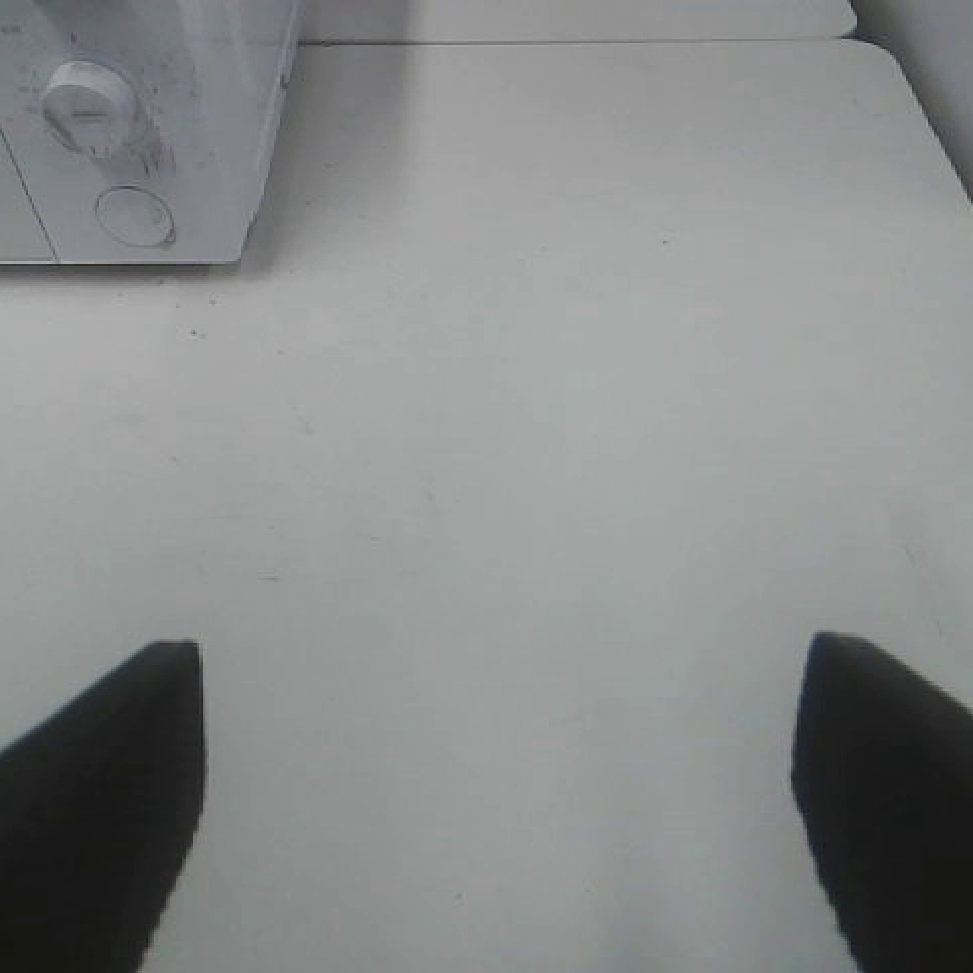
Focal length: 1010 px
Which way should I jog the tool to line it up with the knob @ x=92, y=112, left or right?
Options: left | right
left

From the end effector's own viewpoint, up or down to point at the knob @ x=92, y=112?
Options: down | up
up

Along the tool's pointing axis, how far past the tip is the knob @ x=92, y=112?
Options: 35.6 cm | 22.0 cm | 13.5 cm | 8.4 cm
35.6 cm

